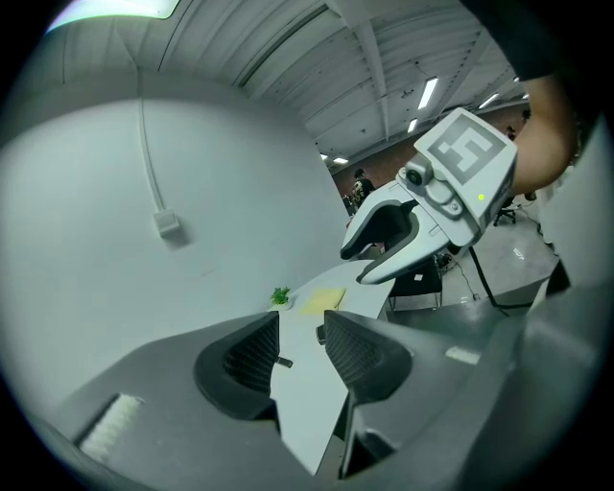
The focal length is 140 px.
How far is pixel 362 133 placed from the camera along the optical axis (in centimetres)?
362.8

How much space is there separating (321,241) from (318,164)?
114.6 cm

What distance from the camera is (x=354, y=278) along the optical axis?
0.635 metres

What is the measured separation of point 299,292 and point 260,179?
78.1 centimetres

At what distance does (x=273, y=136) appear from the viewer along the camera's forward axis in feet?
3.903

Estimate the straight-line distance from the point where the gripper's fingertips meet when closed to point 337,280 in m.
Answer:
0.616

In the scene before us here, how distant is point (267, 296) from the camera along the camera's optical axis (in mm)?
761

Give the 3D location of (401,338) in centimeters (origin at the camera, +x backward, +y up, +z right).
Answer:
(-6.1, -5.1, 5.3)

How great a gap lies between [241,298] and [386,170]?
5.974 metres

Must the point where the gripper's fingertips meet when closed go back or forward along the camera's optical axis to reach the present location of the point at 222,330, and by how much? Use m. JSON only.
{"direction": "back", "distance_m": 0.035}

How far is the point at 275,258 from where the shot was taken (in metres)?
0.879

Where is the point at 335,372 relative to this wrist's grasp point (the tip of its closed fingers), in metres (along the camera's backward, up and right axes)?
(-0.167, -0.260, 0.070)

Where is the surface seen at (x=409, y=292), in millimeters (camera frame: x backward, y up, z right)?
(-1112, -447, 970)

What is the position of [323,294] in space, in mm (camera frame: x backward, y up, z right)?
(-613, -229, 92)

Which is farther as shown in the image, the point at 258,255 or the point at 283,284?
the point at 283,284

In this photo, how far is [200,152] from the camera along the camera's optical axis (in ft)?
2.036

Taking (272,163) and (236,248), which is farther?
(272,163)

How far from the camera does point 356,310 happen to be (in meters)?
0.449

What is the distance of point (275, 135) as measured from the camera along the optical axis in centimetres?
121.4

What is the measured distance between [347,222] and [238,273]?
175.3cm

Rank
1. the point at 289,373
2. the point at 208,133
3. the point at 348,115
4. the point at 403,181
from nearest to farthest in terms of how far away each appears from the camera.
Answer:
the point at 403,181 < the point at 289,373 < the point at 208,133 < the point at 348,115

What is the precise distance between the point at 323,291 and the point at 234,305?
0.425 metres

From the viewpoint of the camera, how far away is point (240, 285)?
66.4cm

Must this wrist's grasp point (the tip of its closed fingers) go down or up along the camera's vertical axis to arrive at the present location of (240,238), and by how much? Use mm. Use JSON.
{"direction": "up", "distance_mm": 79}

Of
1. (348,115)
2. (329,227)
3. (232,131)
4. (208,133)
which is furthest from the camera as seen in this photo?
(348,115)

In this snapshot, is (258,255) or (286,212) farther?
(286,212)

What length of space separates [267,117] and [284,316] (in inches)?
68.79
